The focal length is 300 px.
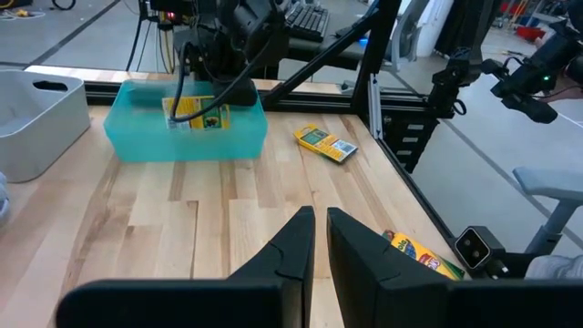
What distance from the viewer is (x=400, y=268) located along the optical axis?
6.2 centimetres

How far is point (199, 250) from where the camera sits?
37.0cm

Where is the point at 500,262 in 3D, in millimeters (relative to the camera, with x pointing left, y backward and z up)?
(-266, -376, -124)

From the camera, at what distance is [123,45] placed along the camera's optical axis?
2828 millimetres

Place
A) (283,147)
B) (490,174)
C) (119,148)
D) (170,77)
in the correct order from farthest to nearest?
(490,174)
(170,77)
(283,147)
(119,148)

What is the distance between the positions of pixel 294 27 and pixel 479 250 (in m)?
0.820

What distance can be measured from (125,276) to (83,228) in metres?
0.098

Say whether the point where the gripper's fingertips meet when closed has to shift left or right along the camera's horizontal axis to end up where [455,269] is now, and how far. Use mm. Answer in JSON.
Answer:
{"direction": "right", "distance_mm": 206}

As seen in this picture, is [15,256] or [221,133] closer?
[15,256]

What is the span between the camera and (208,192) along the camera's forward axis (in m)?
0.450

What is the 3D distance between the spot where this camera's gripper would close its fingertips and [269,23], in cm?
32.6

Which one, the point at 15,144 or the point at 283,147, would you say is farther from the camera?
the point at 283,147

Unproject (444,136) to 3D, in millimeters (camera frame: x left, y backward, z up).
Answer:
(-1285, -2517, 257)

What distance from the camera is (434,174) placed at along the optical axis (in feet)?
6.745

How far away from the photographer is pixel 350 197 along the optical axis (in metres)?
0.490

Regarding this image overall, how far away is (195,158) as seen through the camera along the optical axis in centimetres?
50.3

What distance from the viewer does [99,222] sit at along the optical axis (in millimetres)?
380

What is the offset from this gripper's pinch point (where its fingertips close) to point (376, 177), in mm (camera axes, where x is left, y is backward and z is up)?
(-142, -434, -1)

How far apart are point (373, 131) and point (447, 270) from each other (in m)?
0.348

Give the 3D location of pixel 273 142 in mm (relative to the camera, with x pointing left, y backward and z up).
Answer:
(41, -585, 47)

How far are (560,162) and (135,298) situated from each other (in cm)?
331.3

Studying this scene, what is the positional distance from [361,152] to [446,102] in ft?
1.112

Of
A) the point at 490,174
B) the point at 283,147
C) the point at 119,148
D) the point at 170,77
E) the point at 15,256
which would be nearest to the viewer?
the point at 15,256

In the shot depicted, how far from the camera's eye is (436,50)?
11.249 ft

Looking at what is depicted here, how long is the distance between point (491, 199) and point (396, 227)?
186.0 centimetres

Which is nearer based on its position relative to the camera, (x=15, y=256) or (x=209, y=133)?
(x=15, y=256)

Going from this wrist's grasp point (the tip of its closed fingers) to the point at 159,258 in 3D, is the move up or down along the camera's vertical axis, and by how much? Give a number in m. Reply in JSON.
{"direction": "down", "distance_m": 0.092}
